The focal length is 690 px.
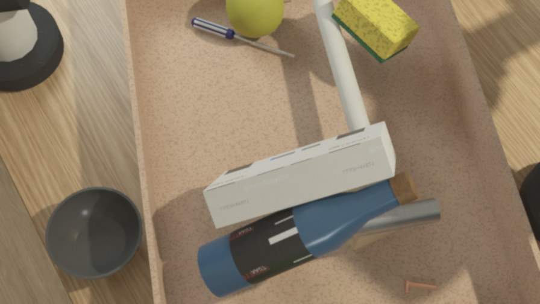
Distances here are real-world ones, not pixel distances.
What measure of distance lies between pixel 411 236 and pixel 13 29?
0.523m

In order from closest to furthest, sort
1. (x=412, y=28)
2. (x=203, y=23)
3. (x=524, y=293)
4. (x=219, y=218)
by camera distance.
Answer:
(x=219, y=218)
(x=524, y=293)
(x=412, y=28)
(x=203, y=23)

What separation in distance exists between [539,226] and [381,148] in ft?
0.830

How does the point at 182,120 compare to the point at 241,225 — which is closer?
the point at 241,225

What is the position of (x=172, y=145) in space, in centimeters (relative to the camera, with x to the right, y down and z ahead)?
(-11.9, -0.8, 84.4)

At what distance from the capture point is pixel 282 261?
2.254ft

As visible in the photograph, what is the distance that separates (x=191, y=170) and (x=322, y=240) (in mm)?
225

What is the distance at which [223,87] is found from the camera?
0.878 meters

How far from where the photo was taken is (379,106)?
0.870 m

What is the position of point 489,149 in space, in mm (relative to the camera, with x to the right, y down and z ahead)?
(250, -3, 788)

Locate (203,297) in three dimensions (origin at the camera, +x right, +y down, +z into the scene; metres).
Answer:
(-0.074, 0.161, 0.768)

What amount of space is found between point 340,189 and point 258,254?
0.346 feet

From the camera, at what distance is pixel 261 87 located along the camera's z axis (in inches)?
34.59

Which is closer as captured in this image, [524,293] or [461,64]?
[524,293]

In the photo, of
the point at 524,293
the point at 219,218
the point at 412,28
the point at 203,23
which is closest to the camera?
the point at 219,218

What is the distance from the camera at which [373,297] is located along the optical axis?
0.770 m

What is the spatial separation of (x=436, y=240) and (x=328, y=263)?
128mm

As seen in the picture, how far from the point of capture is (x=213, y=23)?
2.964ft

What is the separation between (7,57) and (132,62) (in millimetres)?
164

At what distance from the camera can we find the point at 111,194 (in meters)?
0.786

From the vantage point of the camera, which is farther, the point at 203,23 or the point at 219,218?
the point at 203,23

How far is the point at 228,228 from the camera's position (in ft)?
2.628

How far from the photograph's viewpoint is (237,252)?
0.697m
